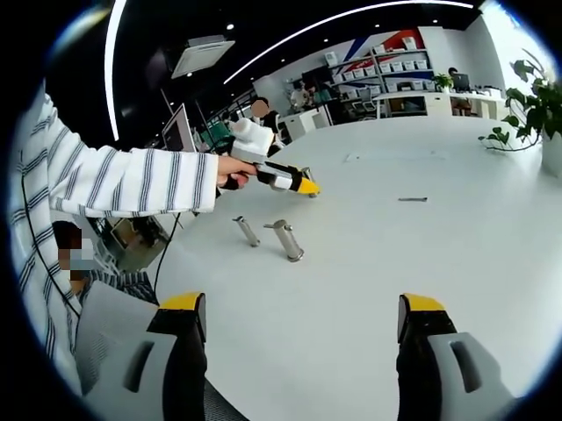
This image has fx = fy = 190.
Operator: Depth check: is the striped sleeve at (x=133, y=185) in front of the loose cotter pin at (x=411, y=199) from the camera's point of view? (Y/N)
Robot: Y
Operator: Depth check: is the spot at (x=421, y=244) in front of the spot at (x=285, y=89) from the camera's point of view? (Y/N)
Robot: Y
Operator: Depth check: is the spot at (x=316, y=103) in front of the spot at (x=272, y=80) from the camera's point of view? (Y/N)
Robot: Y
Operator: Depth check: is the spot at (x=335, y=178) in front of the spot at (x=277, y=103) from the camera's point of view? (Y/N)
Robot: Y
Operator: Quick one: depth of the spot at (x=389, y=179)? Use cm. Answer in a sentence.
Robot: The camera is 35 cm from the spot at (x=389, y=179).
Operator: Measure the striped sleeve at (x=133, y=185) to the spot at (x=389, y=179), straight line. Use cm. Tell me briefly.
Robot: About 47 cm apart.
